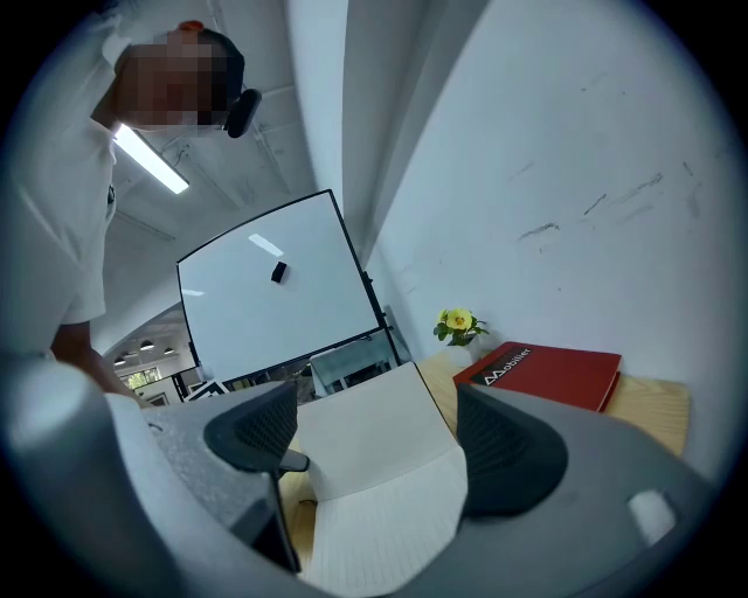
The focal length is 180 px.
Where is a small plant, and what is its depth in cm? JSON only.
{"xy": [458, 322], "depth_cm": 38.7}
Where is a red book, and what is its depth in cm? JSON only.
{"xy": [533, 370], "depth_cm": 22.2}
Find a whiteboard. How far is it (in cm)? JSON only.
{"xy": [248, 322], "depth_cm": 87.1}
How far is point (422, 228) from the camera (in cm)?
55.1
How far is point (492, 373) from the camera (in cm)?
28.0
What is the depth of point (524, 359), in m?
0.263
